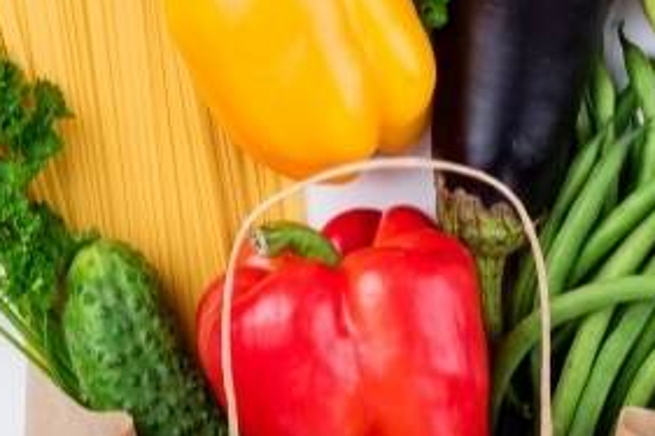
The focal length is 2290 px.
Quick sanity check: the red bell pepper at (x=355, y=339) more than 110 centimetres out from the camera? No
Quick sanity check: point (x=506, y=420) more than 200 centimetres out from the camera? No
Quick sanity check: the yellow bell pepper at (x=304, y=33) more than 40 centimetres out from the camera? Yes
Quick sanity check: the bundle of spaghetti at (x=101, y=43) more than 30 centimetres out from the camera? Yes
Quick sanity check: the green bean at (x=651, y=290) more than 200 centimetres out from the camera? No
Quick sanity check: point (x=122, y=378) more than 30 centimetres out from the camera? Yes
